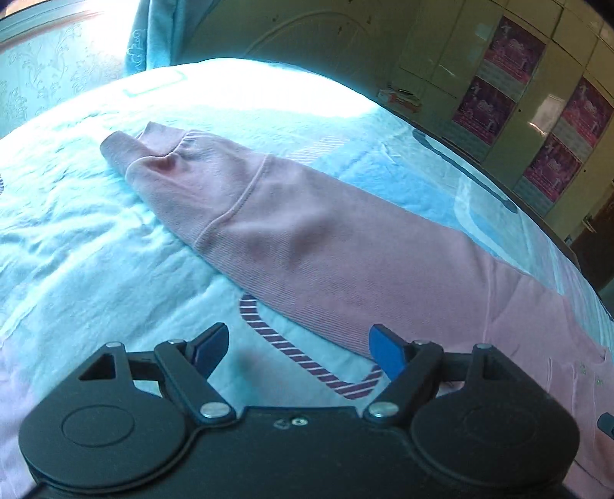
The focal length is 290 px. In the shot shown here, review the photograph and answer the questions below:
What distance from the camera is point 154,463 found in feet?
0.129

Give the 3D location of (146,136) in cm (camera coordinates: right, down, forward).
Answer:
(-16.0, -12.8, 24.5)

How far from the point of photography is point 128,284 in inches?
6.45

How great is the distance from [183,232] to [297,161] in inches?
6.22

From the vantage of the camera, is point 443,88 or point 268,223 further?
point 443,88

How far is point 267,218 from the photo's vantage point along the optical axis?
231mm

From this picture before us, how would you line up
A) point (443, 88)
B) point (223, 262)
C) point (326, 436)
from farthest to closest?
point (443, 88)
point (223, 262)
point (326, 436)

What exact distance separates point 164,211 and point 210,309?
0.087 meters

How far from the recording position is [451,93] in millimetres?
1769

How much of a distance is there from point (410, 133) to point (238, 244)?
419 millimetres

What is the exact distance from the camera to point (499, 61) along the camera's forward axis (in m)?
1.361

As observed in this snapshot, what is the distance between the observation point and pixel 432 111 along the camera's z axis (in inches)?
76.97

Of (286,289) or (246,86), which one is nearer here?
(286,289)

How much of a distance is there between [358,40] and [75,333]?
160.3cm

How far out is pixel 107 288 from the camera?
157mm

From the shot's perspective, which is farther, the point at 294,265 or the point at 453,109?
the point at 453,109

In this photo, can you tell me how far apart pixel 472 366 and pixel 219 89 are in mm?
432

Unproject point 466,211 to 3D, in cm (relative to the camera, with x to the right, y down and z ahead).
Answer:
(23.0, -6.8, 34.5)

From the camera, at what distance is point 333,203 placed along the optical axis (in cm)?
26.9

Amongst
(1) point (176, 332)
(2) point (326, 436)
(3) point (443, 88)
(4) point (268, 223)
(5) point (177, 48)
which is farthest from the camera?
(3) point (443, 88)

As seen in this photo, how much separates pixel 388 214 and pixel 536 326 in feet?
0.743

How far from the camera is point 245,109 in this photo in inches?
13.19

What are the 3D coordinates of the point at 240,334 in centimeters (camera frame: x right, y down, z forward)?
(-3.7, 4.6, 17.0)
